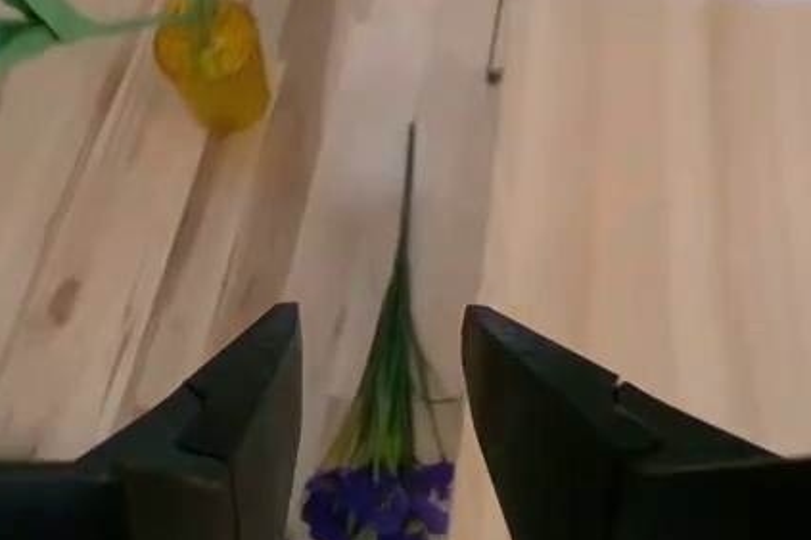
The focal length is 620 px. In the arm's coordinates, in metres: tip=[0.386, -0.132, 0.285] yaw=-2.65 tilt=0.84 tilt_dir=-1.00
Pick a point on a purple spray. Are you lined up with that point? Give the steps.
Purple spray: pixel (376, 498)
Where the gripper would land if lowered straight down: (392, 472)
Gap right in the picture ≈ -0.008 m
Gap up in the picture ≈ -0.014 m
Picture right, in the arm's axes = (cos(yaw), sin(yaw)) = (cos(-2.65), sin(-2.65)) = (-0.882, -0.472)
Picture up, in the arm's axes = (-sin(yaw), cos(yaw)) = (0.472, -0.882)
Move = gap right × picture right + gap up × picture up = -0.008 × (-0.882, -0.472) + (-0.014) × (0.472, -0.882) = (0.000, 0.016) m
Target = tip + move = (0.386, -0.132) + (0.000, 0.016) = (0.386, -0.116) m
Length of the move = √(0.000² + 0.016²) = 0.016 m
Lined up (within 0.02 m)? 0.016 < 0.02, so yes
